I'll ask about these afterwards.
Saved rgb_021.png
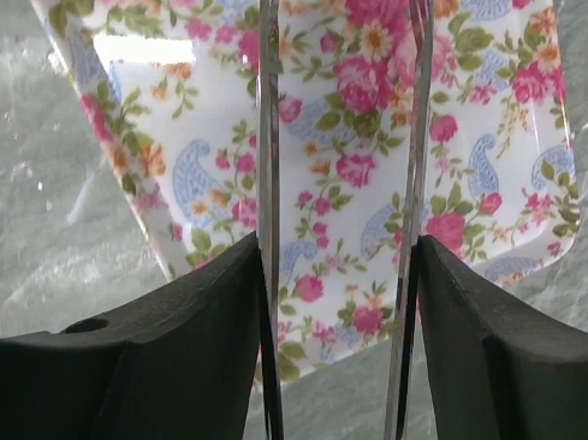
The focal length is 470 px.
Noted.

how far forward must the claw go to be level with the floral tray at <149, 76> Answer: Along the tool axis, the floral tray at <149, 76> sits beyond the tool tip by 7.9 centimetres.
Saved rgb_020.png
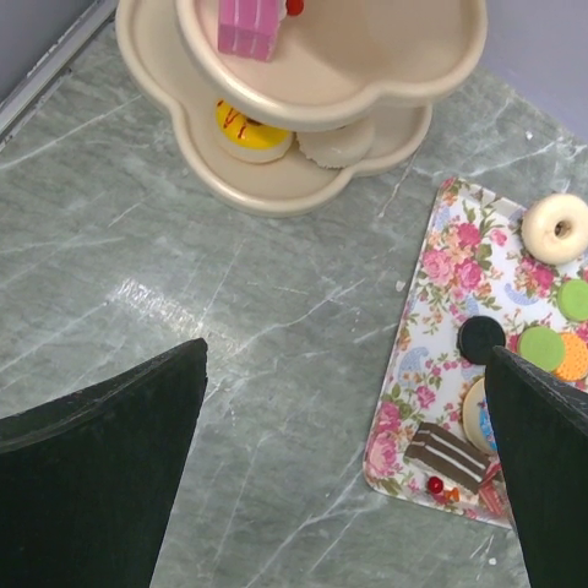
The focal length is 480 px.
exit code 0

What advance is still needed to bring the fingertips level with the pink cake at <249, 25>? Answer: The remaining forward travel before the fingers are even with the pink cake at <249, 25> is 20.7 centimetres.
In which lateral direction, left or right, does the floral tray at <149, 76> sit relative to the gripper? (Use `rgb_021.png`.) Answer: To line up with the floral tray at <149, 76>, the gripper must shift left.
